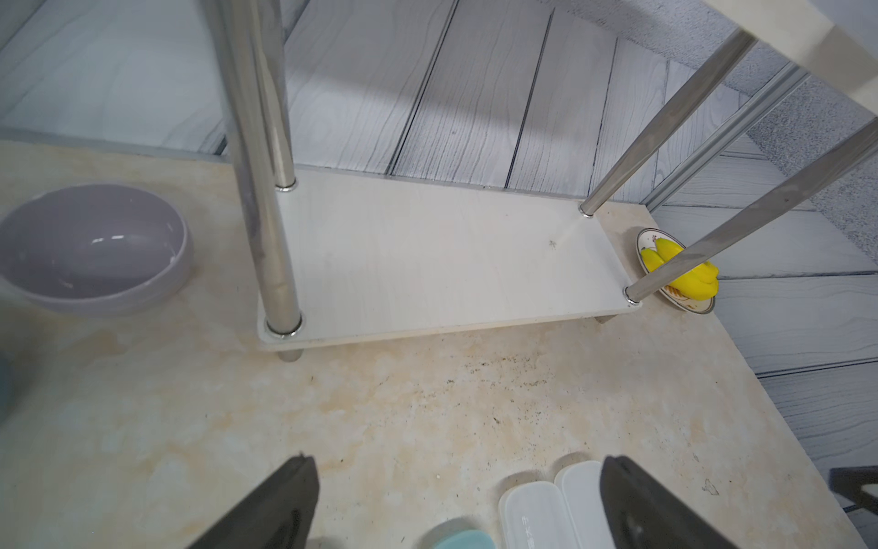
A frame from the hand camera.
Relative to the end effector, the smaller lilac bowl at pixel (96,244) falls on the left.
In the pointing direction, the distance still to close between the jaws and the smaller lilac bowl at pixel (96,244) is 0.199m.
